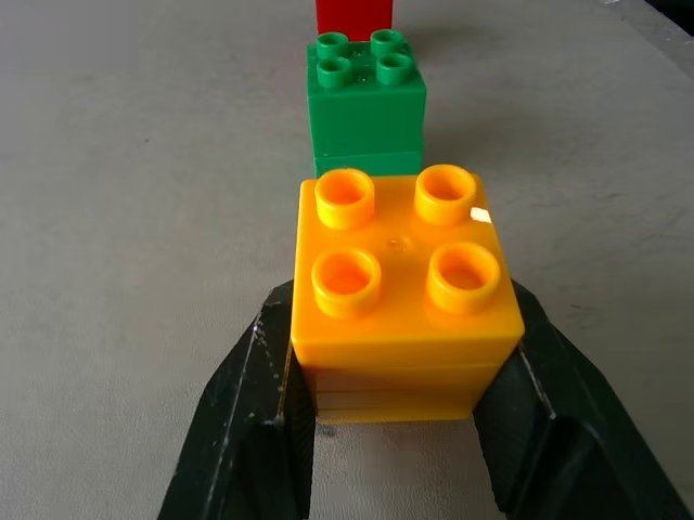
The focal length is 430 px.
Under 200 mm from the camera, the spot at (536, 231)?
Yep.
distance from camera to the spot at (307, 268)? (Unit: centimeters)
7.1 cm.
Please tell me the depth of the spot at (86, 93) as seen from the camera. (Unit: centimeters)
20.6 cm.
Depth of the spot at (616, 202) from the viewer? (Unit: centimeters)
14.5 cm.
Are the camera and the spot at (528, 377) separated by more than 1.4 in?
Yep.
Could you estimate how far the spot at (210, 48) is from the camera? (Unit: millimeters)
230 mm.
